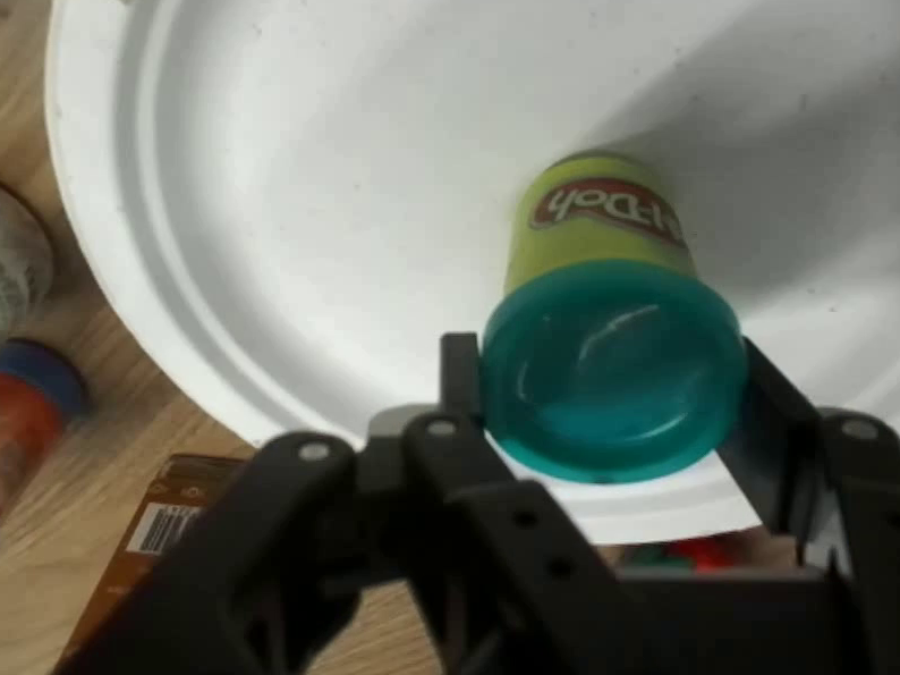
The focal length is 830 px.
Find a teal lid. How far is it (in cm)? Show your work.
Position in the image: (611, 338)
Edge pixels: (482, 371), (746, 371)
Span in the image = 746 - 482 = 264 px
Actual span: about 4.6 cm
Depth = focal length * actual span / span in the image = 830 * 4.6 / 264 = 14.5 cm
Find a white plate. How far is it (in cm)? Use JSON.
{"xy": [359, 30], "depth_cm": 17.2}
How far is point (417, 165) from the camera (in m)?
0.19
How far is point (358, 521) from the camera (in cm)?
11.4
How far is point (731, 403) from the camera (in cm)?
14.7
